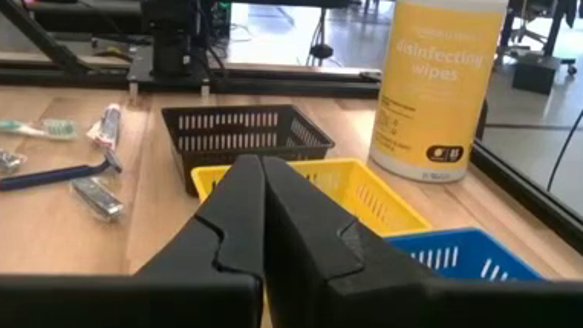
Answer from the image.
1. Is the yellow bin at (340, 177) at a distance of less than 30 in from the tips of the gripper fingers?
Yes.
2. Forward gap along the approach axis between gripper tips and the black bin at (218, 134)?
39.8 cm.
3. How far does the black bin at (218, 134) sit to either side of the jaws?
1.3 cm to the left.
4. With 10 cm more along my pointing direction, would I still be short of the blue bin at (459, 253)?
Yes.
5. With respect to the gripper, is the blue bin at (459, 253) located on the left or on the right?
Right.
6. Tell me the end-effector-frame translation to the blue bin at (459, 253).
15.7 cm to the right / 17.2 cm down / 18.8 cm forward.
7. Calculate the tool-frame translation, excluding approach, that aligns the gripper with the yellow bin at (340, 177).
9.7 cm to the right / 17.3 cm down.
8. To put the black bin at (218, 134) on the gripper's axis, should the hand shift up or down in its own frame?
Down.
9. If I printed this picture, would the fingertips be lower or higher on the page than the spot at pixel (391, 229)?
Higher.
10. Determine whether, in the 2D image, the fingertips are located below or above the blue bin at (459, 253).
Above.
